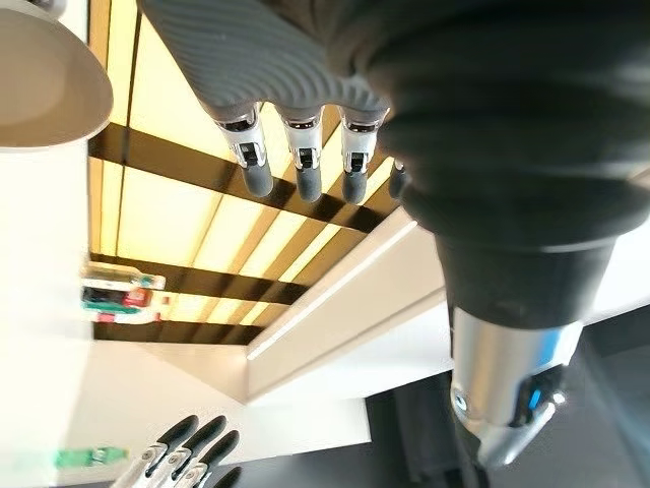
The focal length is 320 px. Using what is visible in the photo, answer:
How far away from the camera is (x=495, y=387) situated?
94 mm

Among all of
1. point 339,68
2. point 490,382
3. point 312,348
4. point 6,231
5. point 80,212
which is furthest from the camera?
point 312,348

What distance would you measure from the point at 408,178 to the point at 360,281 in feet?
3.049

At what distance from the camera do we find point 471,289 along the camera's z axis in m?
0.076

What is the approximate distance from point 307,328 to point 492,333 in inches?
45.12

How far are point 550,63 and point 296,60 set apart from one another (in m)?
0.059

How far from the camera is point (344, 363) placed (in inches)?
41.76

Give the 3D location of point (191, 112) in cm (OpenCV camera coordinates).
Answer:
(-30.5, -32.5, 69.3)

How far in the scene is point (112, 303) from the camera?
87.6 centimetres

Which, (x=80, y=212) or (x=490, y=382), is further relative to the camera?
(x=80, y=212)

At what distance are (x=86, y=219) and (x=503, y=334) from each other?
101.0 centimetres

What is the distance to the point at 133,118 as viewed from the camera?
682 millimetres

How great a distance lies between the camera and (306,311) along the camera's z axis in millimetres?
1231

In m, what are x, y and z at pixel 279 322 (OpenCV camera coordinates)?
(-0.229, 0.265, 1.391)

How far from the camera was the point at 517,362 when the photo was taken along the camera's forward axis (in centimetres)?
8.4

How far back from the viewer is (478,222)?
0.211ft

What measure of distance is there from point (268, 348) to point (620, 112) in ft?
4.890

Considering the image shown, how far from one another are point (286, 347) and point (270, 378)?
0.591ft

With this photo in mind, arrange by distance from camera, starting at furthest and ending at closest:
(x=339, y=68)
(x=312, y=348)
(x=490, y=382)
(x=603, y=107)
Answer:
1. (x=312, y=348)
2. (x=490, y=382)
3. (x=339, y=68)
4. (x=603, y=107)

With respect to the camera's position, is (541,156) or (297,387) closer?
(541,156)

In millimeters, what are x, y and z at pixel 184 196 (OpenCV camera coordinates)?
(-393, -174, 848)

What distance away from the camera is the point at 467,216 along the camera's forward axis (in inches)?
2.56
